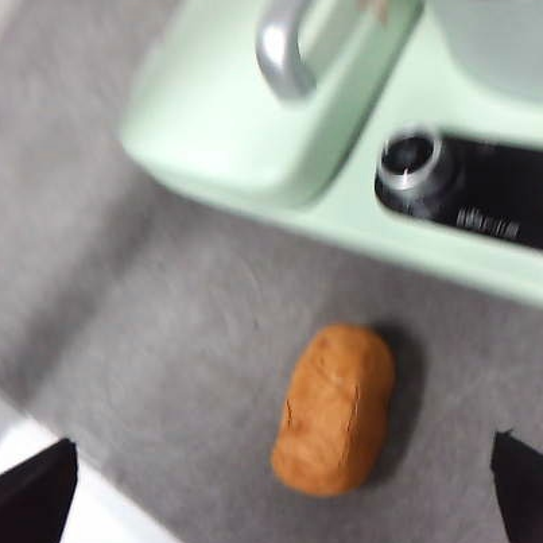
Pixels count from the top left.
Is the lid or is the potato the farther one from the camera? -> lid
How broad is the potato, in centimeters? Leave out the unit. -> 6
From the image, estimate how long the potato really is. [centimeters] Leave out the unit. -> 9
